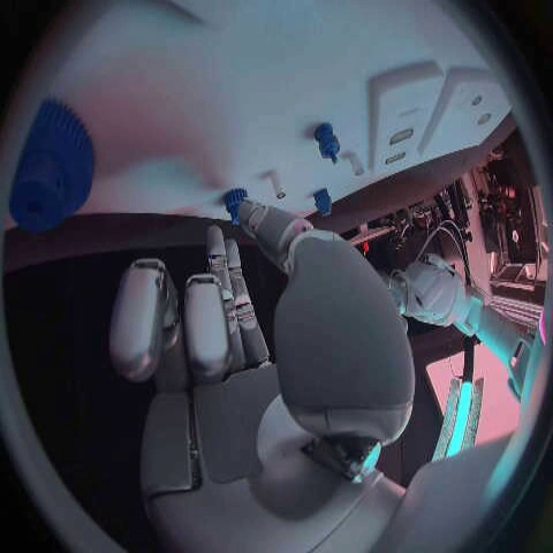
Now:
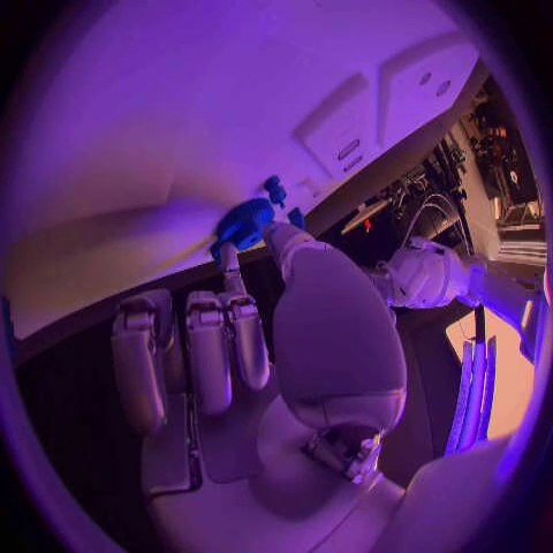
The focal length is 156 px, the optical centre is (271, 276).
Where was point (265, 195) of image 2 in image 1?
[313, 144]
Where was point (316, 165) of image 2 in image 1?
[366, 140]
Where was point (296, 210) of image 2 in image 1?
[325, 191]
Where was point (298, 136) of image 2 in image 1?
[371, 89]
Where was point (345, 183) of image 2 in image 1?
[373, 184]
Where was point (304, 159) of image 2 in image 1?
[362, 124]
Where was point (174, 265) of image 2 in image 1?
[176, 200]
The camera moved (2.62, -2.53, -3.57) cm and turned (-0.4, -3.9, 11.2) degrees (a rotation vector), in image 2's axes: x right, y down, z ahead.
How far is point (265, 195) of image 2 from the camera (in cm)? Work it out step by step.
In image 1: (313, 144)
Lens distortion: too large to triangulate
Depth by eye: about 13.4 cm
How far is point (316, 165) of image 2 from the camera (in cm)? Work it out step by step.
In image 1: (366, 140)
Lens distortion: too large to triangulate
Depth by eye: about 12.9 cm
